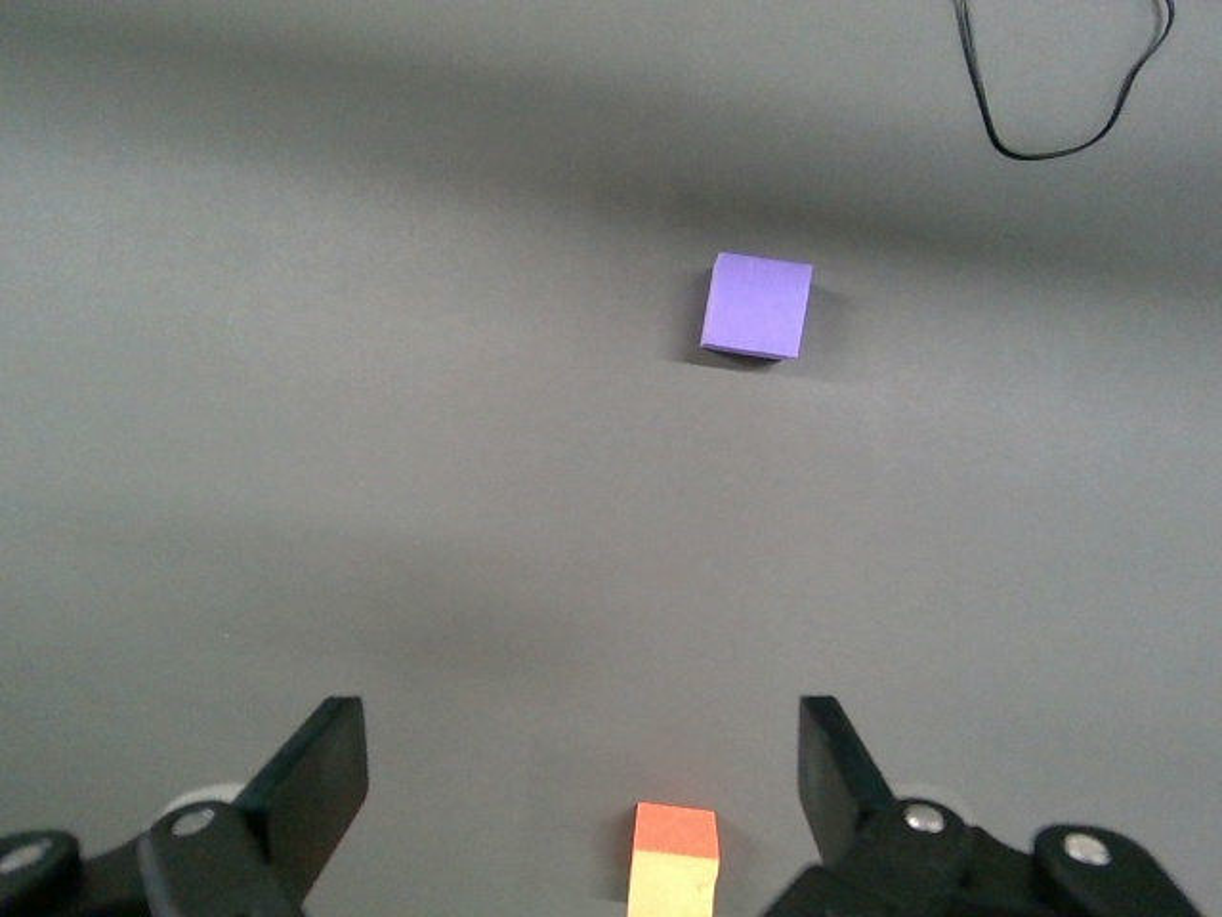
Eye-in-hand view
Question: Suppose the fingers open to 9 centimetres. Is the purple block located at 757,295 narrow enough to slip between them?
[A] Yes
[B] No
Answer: A

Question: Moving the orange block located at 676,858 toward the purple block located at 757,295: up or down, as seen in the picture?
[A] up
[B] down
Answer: A

